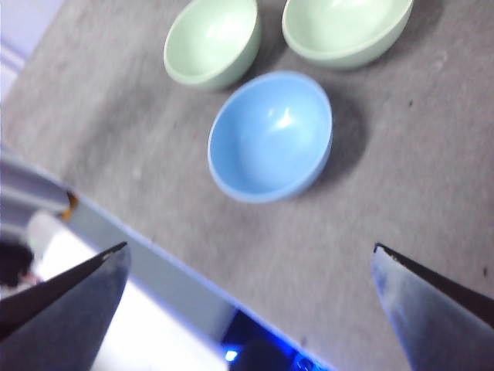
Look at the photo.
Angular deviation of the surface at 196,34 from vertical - 29°
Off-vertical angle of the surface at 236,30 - 49°
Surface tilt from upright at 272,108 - 34°
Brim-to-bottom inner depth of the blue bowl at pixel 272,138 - 5.2 centimeters
